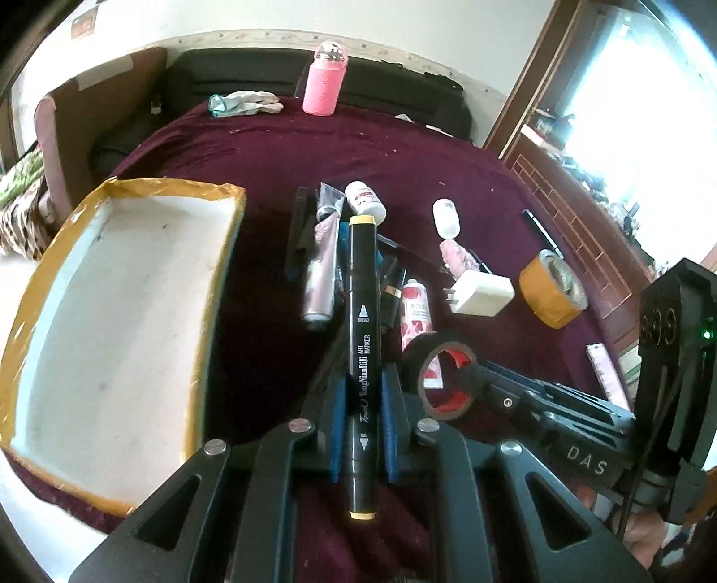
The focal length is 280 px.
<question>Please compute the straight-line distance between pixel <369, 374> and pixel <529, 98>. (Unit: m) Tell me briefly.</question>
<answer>About 1.92 m.</answer>
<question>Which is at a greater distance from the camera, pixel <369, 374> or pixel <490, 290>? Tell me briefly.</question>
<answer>Looks like pixel <490, 290>.</answer>
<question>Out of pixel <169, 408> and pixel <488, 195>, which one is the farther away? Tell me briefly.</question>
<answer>Pixel <488, 195> is further away.</answer>
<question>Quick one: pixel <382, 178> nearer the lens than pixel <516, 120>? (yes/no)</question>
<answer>Yes</answer>
